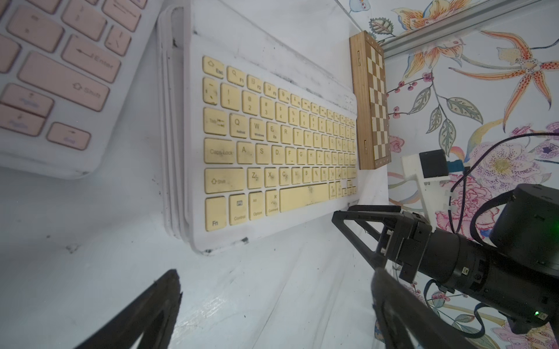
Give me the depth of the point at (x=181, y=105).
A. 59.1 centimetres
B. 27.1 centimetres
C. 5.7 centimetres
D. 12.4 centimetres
D
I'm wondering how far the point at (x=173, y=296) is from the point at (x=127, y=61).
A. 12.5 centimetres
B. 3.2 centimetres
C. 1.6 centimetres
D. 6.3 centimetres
A
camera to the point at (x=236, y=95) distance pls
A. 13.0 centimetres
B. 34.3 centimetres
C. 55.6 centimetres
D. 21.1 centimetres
A
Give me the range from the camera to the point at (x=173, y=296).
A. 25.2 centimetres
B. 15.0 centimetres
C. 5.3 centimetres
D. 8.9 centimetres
D
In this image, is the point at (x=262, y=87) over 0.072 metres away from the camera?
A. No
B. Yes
B
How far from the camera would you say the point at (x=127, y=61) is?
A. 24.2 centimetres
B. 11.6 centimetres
B
